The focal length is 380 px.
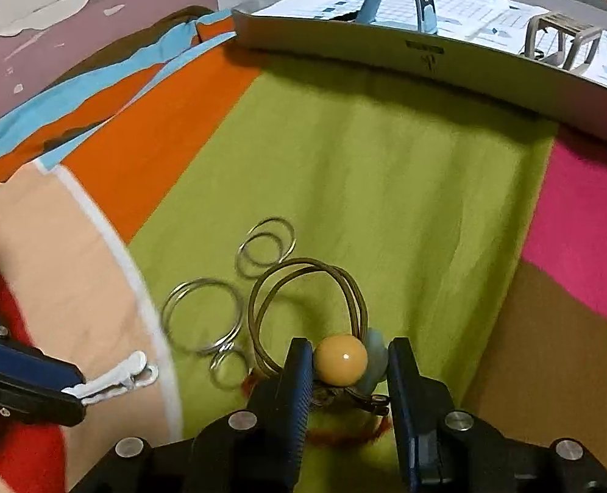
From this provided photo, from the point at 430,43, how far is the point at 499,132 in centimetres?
6.2

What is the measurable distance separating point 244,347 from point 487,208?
131 millimetres

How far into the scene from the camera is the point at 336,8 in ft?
0.982

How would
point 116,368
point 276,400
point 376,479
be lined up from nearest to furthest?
point 276,400
point 376,479
point 116,368

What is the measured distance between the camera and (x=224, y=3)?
105.9cm

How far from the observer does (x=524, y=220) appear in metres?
0.138

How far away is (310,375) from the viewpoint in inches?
4.12

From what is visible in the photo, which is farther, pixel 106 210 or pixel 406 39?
pixel 106 210

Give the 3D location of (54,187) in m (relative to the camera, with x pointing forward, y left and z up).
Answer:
(0.228, 0.184, 0.043)

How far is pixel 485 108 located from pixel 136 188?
8.76 inches

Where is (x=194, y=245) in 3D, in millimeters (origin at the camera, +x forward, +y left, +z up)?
(210, 63, 1)

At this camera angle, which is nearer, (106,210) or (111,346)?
(111,346)

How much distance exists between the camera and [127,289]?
19.6 centimetres

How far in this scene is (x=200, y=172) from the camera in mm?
233

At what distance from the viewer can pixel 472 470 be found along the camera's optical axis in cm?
5.7

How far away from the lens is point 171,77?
0.929 feet

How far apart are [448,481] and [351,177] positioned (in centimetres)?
16.4

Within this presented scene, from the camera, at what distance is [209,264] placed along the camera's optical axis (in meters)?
0.202

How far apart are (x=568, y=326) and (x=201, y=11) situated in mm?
1200

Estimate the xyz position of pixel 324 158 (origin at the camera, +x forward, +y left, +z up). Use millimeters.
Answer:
(214, -12, 51)

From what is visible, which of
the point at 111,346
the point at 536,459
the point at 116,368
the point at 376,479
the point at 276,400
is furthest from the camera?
the point at 111,346

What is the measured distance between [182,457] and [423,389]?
0.062m

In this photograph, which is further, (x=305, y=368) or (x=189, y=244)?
(x=189, y=244)
